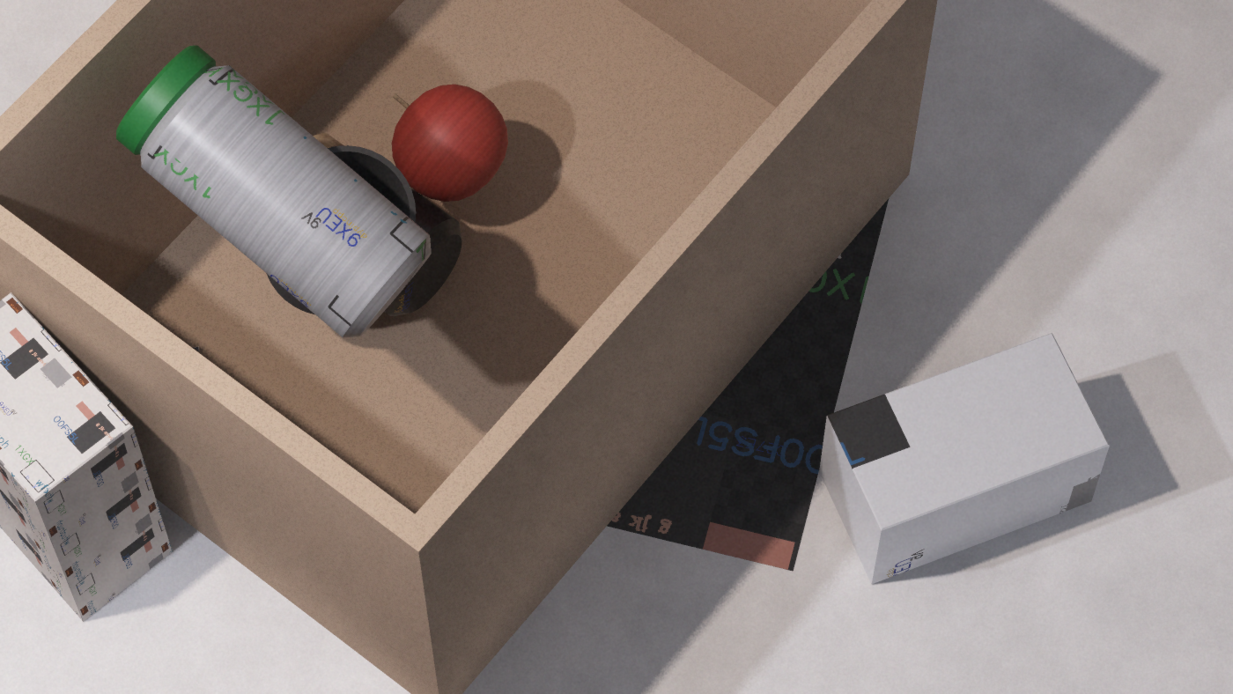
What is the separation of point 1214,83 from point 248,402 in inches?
24.49

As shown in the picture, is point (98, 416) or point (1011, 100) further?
point (1011, 100)

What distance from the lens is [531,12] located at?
1.867m

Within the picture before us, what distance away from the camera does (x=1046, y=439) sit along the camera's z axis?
1676 millimetres

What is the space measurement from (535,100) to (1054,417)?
1.164 feet

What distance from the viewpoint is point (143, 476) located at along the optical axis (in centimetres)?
163.6

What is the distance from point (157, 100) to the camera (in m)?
1.576

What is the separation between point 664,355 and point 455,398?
17.0 cm

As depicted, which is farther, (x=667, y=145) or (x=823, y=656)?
(x=667, y=145)

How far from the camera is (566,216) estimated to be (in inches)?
71.28

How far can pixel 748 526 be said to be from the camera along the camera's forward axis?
5.688 ft

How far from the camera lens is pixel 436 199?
175.9cm

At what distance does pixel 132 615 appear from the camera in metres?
1.712

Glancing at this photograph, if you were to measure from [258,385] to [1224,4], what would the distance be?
582 mm

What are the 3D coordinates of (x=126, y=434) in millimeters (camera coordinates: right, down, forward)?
(-233, 42, 1588)

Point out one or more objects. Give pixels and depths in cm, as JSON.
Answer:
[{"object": "jar", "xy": [274, 191], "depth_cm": 157.5}]

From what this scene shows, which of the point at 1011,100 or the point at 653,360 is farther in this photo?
the point at 1011,100

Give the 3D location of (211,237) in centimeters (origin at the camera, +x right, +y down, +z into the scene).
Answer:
(-21.9, -5.9, 180.5)
